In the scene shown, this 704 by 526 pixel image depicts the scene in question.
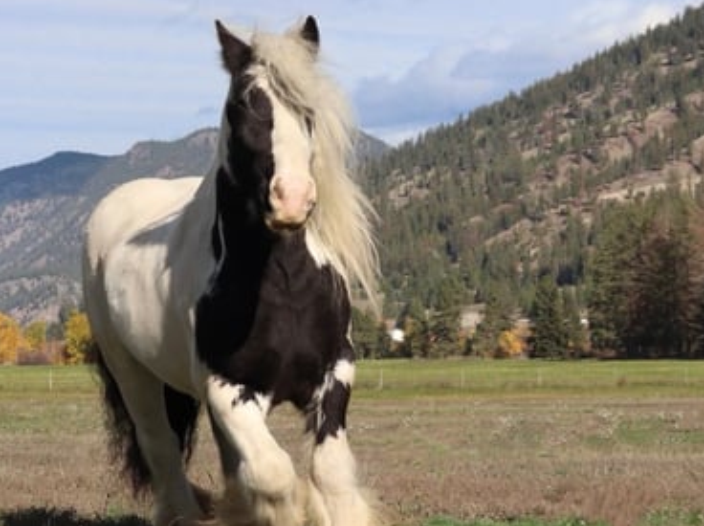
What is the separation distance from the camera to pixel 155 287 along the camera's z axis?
12.7 m

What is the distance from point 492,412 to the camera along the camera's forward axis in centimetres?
4760

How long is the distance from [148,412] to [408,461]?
1130 cm

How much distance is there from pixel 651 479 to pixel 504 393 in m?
50.5

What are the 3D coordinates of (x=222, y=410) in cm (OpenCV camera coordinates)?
(-98, 112, 1104)

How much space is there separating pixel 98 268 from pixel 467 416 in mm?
31478

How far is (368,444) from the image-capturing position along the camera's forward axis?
3076cm

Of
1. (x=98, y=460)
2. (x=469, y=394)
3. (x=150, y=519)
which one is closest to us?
(x=150, y=519)

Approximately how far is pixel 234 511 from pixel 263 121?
3.05m

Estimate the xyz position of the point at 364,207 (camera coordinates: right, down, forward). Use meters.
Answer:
(0.10, -0.44, 11.71)

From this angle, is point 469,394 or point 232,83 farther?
point 469,394

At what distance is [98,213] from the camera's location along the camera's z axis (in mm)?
14804

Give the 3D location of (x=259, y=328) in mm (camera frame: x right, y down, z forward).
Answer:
(-703, 492, 11028)

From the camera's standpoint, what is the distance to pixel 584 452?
2717 centimetres

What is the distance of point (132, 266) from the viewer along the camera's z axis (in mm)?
13224

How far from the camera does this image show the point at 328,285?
36.8ft

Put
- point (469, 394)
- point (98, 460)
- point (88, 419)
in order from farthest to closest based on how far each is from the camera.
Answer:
point (469, 394) → point (88, 419) → point (98, 460)

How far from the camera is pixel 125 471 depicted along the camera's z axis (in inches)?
585

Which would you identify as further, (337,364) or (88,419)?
(88,419)

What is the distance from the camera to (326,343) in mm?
11251

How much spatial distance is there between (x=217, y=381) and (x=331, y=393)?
0.89m

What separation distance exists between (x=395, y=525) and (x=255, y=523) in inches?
142

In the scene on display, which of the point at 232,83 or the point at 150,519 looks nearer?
the point at 232,83
